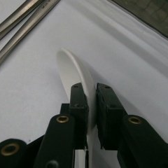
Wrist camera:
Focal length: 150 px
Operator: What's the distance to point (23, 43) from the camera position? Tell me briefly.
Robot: 0.143 metres or so.
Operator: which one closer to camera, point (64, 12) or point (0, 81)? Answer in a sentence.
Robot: Point (0, 81) is nearer.
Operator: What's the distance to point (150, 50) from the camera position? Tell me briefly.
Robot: 0.137 metres.
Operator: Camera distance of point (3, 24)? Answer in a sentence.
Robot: The camera is 0.149 metres from point (3, 24).
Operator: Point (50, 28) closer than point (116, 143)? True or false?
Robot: false
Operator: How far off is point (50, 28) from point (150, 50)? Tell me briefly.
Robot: Around 0.096 metres, point to point.
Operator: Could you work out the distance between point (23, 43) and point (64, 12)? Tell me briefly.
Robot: About 0.053 metres.
